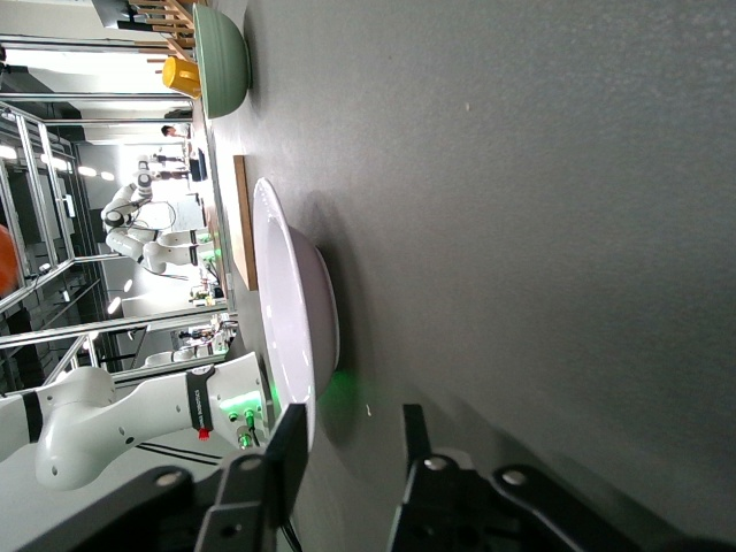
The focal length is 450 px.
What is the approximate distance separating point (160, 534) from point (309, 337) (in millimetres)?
158

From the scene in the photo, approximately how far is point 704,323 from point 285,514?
12.1 centimetres

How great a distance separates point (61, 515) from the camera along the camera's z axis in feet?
2.632

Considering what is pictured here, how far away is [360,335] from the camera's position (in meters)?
0.278

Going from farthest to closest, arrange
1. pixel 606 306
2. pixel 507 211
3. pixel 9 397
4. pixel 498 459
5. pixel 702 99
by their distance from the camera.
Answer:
pixel 9 397 → pixel 498 459 → pixel 507 211 → pixel 606 306 → pixel 702 99

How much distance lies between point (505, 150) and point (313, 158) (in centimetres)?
21.6

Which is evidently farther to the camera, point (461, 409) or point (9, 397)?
point (9, 397)

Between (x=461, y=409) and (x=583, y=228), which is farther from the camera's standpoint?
(x=461, y=409)

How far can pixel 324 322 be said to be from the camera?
0.294 m

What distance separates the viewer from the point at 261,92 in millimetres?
494

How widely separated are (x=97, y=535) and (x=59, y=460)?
2.714 feet

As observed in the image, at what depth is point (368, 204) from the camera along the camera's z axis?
0.237m

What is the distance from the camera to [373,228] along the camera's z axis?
0.235 metres

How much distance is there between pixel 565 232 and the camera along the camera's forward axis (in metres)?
0.114

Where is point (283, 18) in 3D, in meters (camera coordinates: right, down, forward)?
(-0.071, -0.209, 0.357)

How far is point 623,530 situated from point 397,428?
141 millimetres

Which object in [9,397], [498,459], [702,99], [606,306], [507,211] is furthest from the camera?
[9,397]

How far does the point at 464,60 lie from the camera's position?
0.470 ft

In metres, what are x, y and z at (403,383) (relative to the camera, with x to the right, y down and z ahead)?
(0.016, 0.054, 0.225)

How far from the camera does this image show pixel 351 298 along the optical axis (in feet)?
0.938

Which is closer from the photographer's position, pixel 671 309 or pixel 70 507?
pixel 671 309

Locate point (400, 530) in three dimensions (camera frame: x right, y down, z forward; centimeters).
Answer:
(0.6, 4.9, 8.5)

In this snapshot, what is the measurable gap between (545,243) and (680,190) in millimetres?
38
